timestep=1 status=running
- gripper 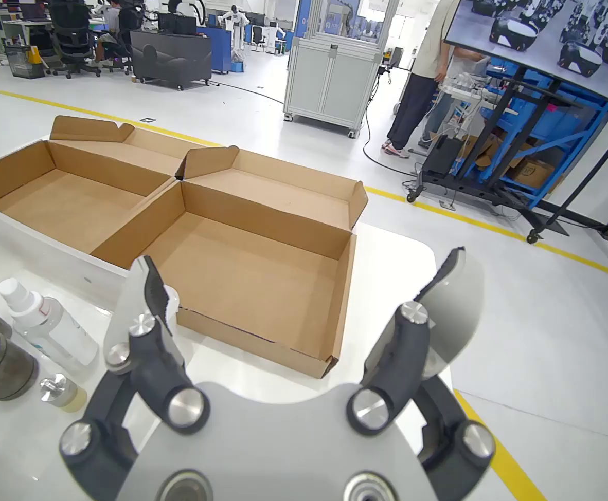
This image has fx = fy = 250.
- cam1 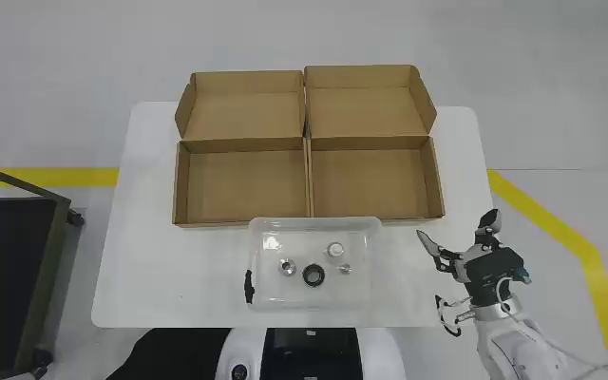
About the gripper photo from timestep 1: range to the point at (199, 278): 366 millimeters
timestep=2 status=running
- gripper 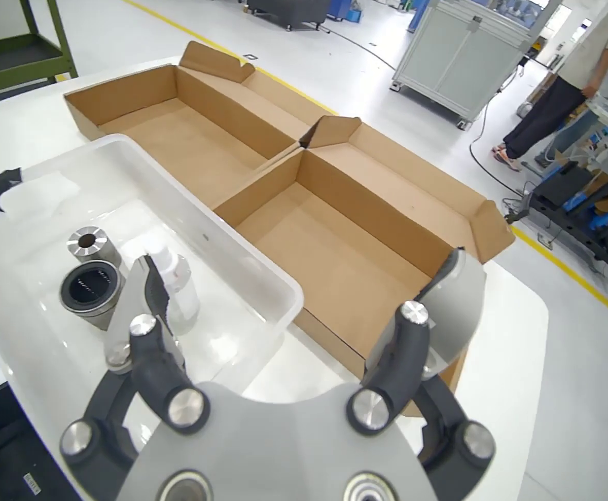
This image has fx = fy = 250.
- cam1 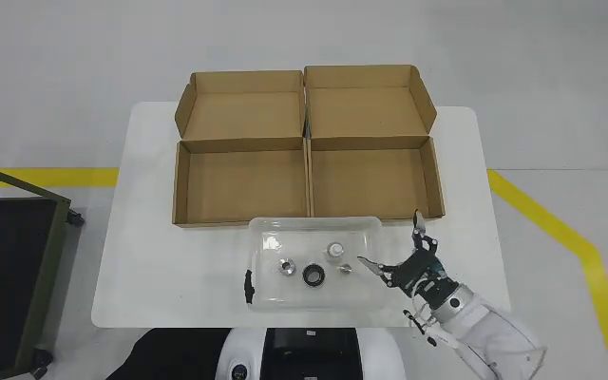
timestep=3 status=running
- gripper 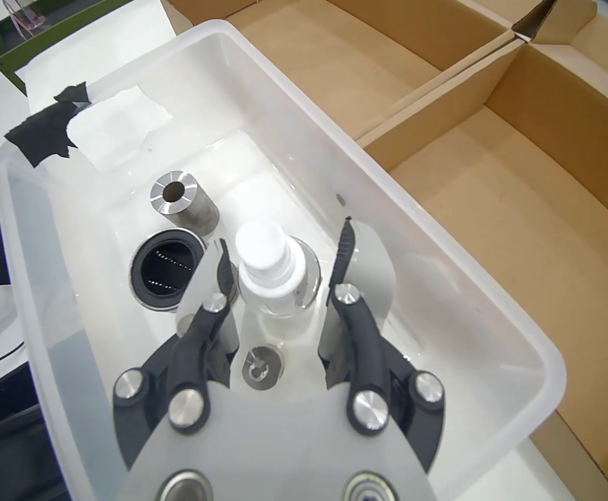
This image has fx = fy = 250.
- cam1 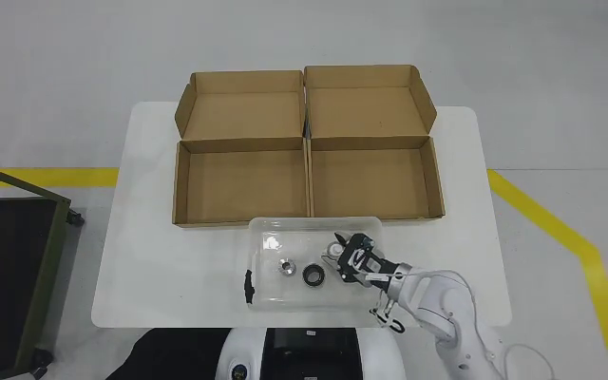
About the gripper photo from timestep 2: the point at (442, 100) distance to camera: 2148 millimeters
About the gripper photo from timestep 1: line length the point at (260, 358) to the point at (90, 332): 213 millimeters
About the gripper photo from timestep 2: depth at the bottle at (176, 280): 199 millimeters
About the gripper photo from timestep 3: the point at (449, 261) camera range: 109 millimeters
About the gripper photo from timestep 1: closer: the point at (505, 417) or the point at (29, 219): the point at (29, 219)
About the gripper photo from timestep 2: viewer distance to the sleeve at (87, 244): 252 millimeters
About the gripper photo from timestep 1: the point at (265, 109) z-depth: 2814 millimeters
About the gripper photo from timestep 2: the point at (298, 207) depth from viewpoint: 407 millimeters
